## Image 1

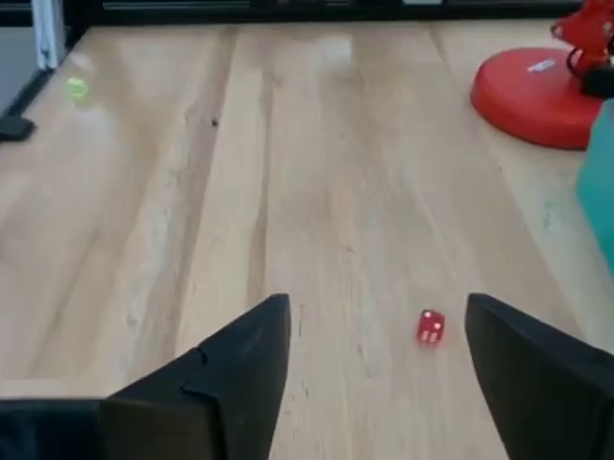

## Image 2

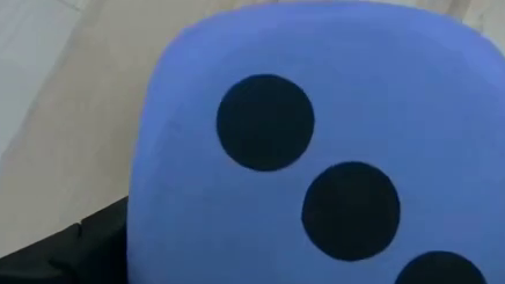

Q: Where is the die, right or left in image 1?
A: right
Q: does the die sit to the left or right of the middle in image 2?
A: right
